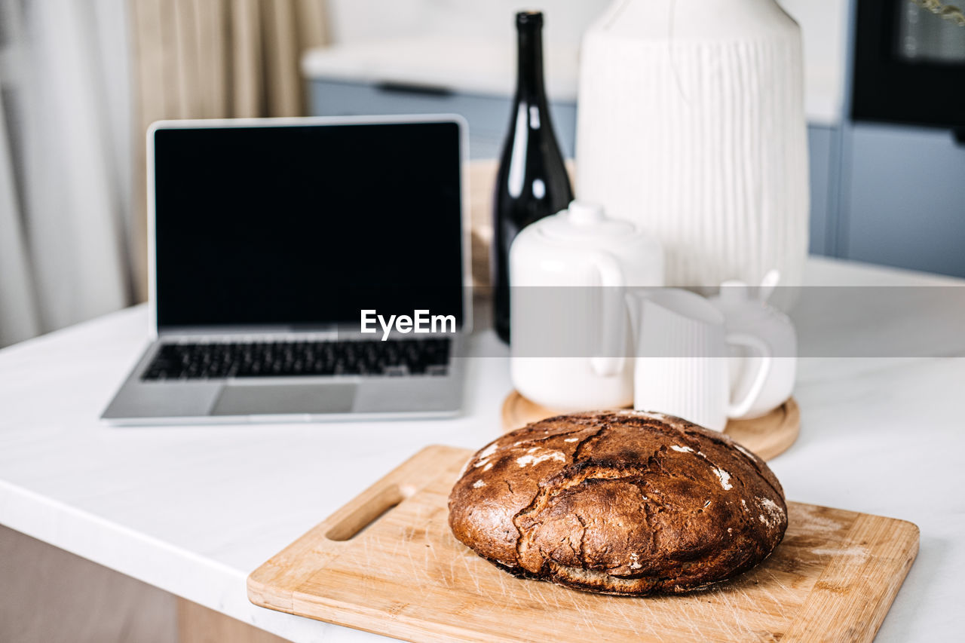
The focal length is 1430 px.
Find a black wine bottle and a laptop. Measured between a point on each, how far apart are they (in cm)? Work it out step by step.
Black wine bottle: at (527, 162), depth: about 129.9 cm
Laptop: at (304, 271), depth: about 132.1 cm
Gap across the image: about 22.7 cm
Depth gap = 132.1 - 129.9 = 2.2 cm
Straight-line distance = sqrt(gap across the image^2 + depth gap^2) = sqrt(22.7^2 + 2.2^2) = 22.8 cm
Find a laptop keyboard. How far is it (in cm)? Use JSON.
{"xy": [297, 358], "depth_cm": 126.8}
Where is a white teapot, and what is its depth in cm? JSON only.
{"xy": [577, 307], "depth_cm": 110.9}
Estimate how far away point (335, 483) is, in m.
1.081
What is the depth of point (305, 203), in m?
1.321
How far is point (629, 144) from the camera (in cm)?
118.0
